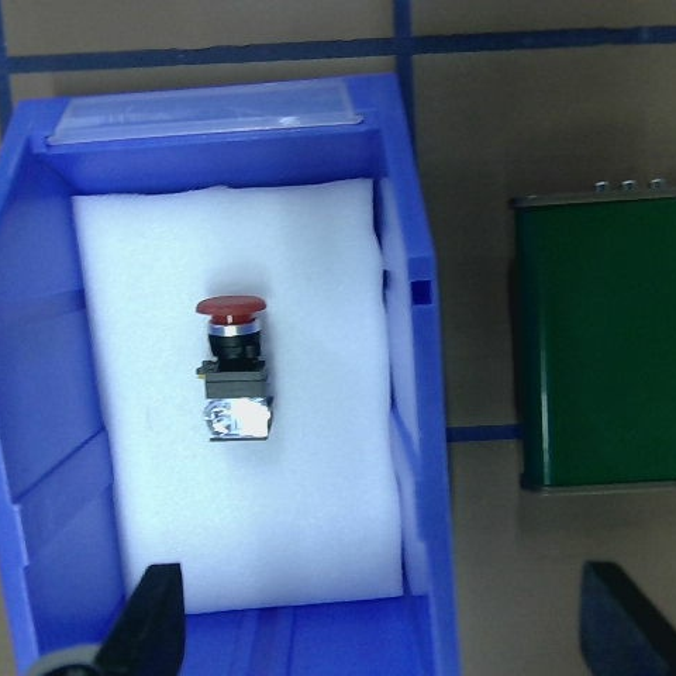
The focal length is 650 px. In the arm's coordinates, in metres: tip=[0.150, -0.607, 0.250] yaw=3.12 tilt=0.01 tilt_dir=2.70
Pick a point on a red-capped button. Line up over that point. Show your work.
Red-capped button: at (228, 310)
Spot straight below the gripper: (358, 394)
Gap right in the image ≈ -0.068 m
Gap up in the image ≈ 0.053 m
Image right, in the arm's axes = (cos(yaw), sin(yaw)) = (cos(3.12), sin(3.12)) = (-1.000, 0.022)
Image up, in the arm's axes = (-sin(yaw), cos(yaw)) = (-0.022, -1.000)
Move = gap right × image right + gap up × image up = -0.068 × (-1.000, 0.022) + 0.053 × (-0.022, -1.000) = (0.067, -0.054) m
New position = tip + move = (0.150, -0.607) + (0.067, -0.054) = (0.217, -0.661) m
Distance to move = √(0.067² + (-0.054)²) = 0.086 m
Lined up already (within 0.02 m)? 0.086 ≥ 0.02, so no
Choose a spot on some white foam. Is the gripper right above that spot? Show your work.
White foam: at (285, 520)
Spot straight below the gripper: (358, 394)
Gap right in the image ≈ -0.045 m
Gap up in the image ≈ -0.076 m
Image right, in the arm's axes = (cos(yaw), sin(yaw)) = (cos(3.12), sin(3.12)) = (-1.000, 0.022)
Image up, in the arm's axes = (-sin(yaw), cos(yaw)) = (-0.022, -1.000)
Move = gap right × image right + gap up × image up = -0.045 × (-1.000, 0.022) + (-0.076) × (-0.022, -1.000) = (0.047, 0.075) m
New position = tip + move = (0.150, -0.607) + (0.047, 0.075) = (0.197, -0.532) m
Distance to move = √(0.047² + 0.075²) = 0.089 m
Lined up (within 0.02 m)? 0.089 ≥ 0.02, so no
